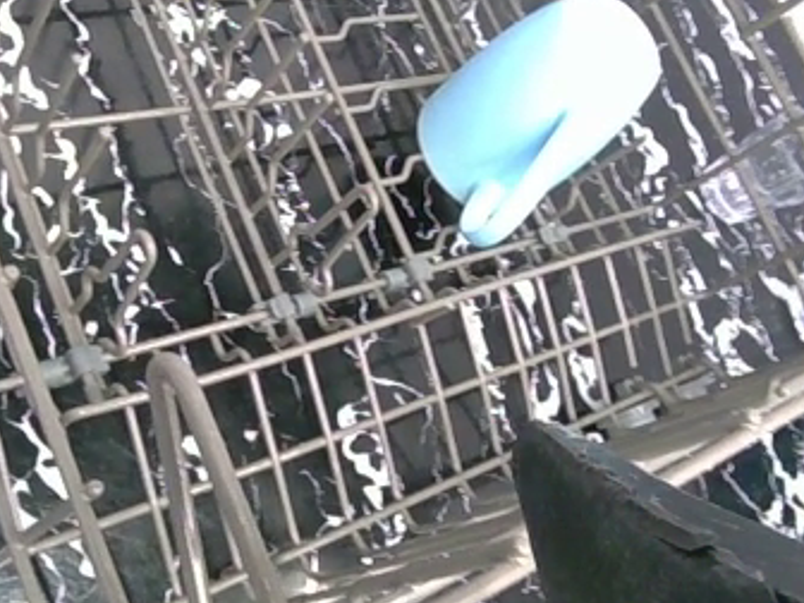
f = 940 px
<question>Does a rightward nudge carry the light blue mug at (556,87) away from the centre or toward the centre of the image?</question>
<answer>Away from the centre.</answer>
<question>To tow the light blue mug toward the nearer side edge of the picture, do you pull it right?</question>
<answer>Yes.</answer>
